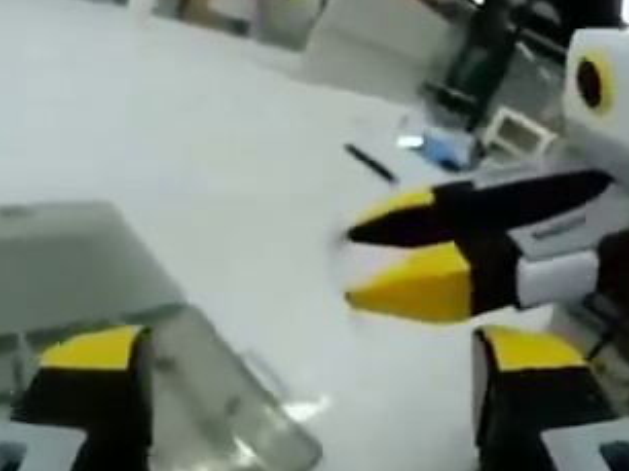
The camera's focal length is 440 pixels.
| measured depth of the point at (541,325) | 52.2 cm |
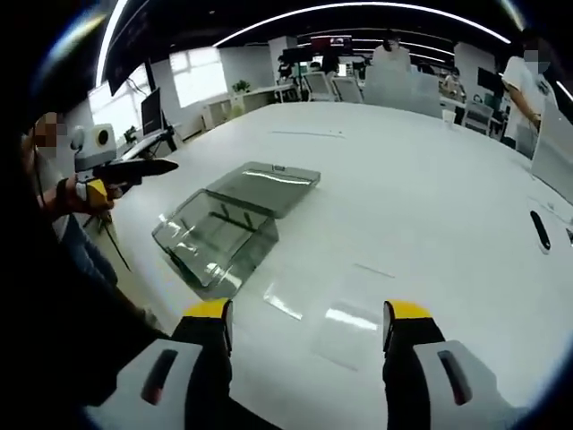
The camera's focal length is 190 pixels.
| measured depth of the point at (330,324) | 15.7 cm |
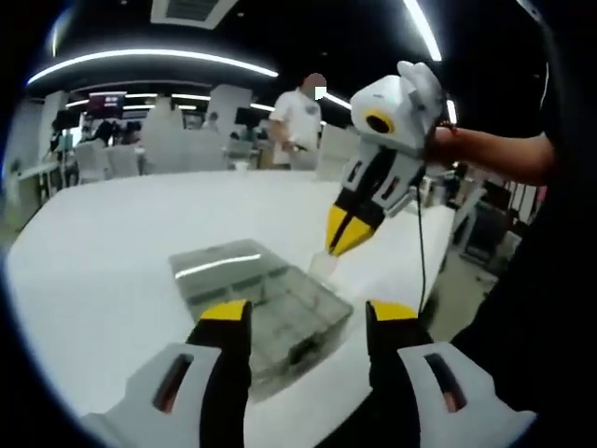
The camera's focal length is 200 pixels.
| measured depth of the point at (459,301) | 133.6 cm |
